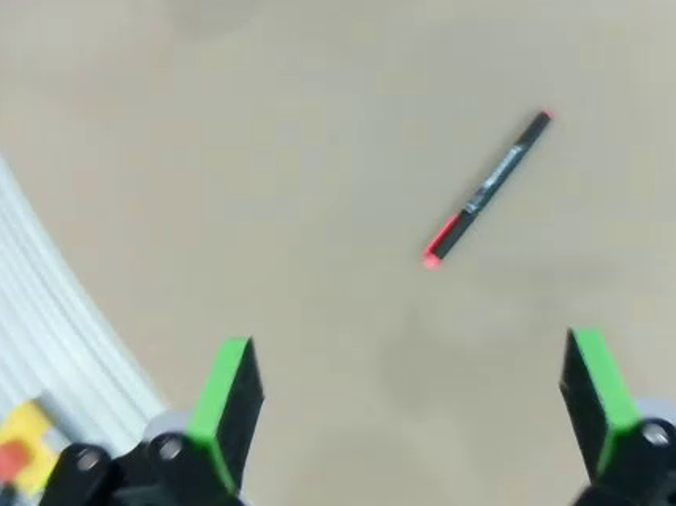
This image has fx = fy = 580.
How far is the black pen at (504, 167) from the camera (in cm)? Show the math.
Physical size: about 13.6 cm
Edge pixels: (424, 265), (549, 113)
Size in the image = sqrt((549 - 424)^2 + (265 - 113)^2) = 197 px
Depth = focal length * physical size / size in the image = 580 * 13.6 / 197 = 40.0 cm
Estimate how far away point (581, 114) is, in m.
0.40
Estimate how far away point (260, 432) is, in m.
0.40
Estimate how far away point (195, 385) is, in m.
0.40
